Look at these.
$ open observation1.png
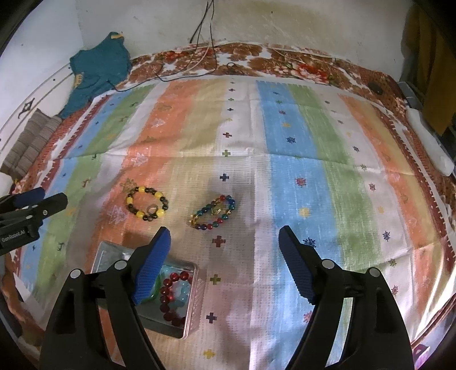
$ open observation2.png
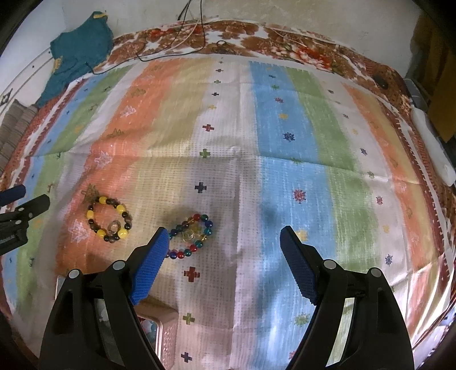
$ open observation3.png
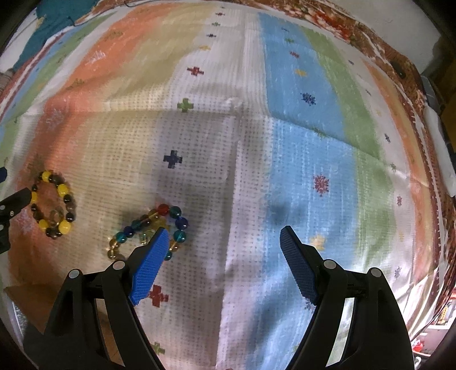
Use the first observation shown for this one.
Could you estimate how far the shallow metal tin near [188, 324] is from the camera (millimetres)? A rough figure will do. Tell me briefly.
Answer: Approximately 137 millimetres.
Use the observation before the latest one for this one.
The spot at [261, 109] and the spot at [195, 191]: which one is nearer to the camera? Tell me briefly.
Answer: The spot at [195, 191] is the nearer one.
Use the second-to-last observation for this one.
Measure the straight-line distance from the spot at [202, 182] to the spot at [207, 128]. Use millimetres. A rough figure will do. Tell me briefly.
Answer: That's roughly 104 millimetres.
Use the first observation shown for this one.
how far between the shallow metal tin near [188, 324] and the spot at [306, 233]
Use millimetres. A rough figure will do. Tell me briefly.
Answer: ~215 millimetres
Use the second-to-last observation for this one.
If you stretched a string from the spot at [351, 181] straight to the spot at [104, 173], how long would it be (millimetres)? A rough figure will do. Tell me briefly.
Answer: approx 431 millimetres
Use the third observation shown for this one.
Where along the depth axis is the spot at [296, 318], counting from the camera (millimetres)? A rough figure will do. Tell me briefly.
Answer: It's 119 millimetres away.
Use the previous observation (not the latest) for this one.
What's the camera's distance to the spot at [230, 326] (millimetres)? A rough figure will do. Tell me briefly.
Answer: Around 152 millimetres.
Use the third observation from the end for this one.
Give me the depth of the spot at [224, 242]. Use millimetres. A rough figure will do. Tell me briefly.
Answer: Close to 252 millimetres.
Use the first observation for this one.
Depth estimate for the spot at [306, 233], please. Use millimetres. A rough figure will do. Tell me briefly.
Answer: It's about 253 millimetres away.
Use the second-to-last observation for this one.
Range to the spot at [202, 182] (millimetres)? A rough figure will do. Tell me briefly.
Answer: I'd say 245 millimetres.
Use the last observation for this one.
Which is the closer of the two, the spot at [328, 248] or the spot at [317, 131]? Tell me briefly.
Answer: The spot at [328, 248].
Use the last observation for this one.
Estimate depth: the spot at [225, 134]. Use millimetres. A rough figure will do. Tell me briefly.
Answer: Close to 153 millimetres.
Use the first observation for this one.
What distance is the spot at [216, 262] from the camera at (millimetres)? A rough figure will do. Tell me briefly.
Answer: 234 millimetres, roughly.
